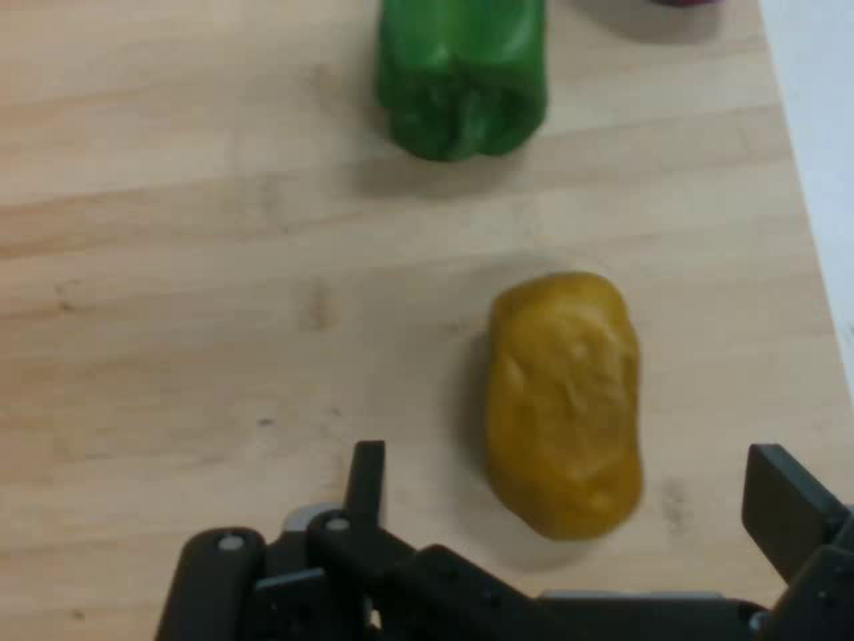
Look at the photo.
I need the width of the lumpy yellow-brown potato seen at column 563, row 399. Use centimetres. Tell me briefly.
Answer:
Around 5.2cm, I'd say.
camera to the lumpy yellow-brown potato seen at column 563, row 399 distance pls
Use centimetres. Tell me briefly.
Answer:
Roughly 27.1cm.
How big is the lumpy yellow-brown potato seen at column 563, row 399 along its longest side? Use centimetres. Answer in a sentence.
Answer:
It comes to about 9.3cm.
